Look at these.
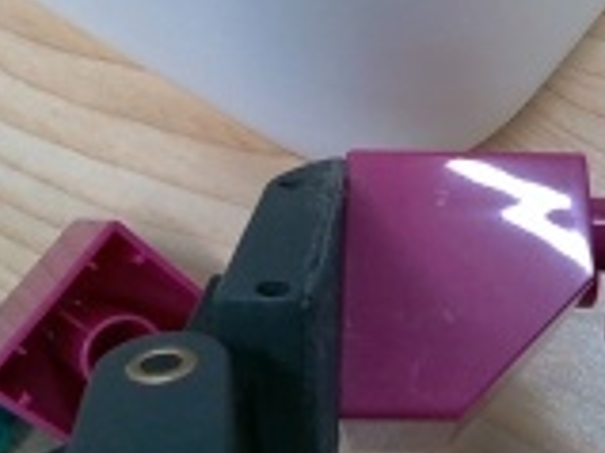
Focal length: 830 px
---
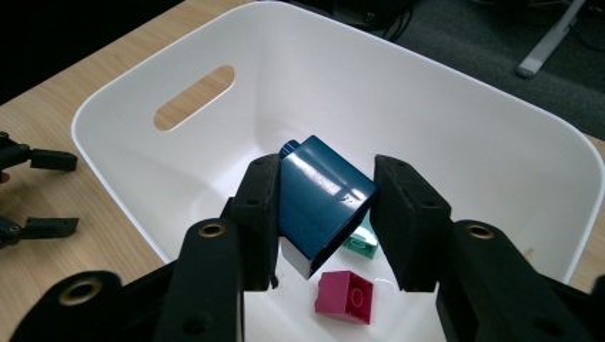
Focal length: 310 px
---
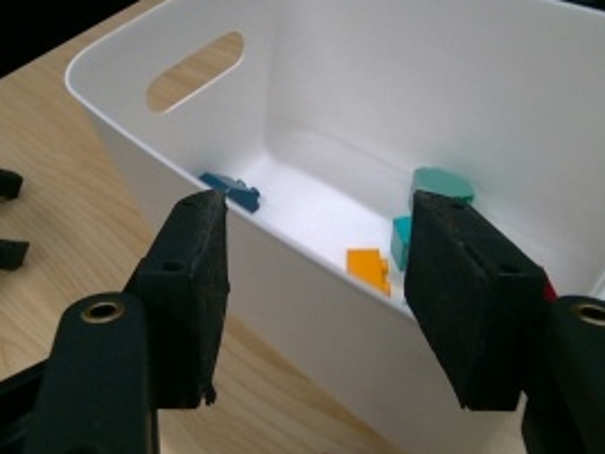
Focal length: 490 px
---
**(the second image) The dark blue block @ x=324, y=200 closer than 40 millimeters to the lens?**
Nope.

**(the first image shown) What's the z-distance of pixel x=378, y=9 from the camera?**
Approximately 109 millimeters.

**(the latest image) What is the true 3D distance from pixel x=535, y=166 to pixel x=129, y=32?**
Approximately 243 millimeters.

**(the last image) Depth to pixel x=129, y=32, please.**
Approximately 267 millimeters.

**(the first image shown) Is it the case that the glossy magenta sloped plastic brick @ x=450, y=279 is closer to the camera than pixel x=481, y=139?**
Yep.

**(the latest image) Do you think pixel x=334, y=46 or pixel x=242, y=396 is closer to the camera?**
Pixel x=242, y=396.

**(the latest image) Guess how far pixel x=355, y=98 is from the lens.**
Approximately 354 millimeters.

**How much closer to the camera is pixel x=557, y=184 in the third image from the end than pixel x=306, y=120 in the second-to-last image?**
228 millimeters.

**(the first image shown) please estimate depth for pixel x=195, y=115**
Approximately 182 millimeters.

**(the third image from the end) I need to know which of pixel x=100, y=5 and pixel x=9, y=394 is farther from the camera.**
Pixel x=100, y=5.

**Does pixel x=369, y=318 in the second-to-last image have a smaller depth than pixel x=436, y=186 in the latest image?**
Yep.

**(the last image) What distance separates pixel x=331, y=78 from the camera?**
Approximately 355 millimeters.

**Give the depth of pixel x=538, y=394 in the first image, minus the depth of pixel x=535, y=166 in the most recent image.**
-148 millimeters.

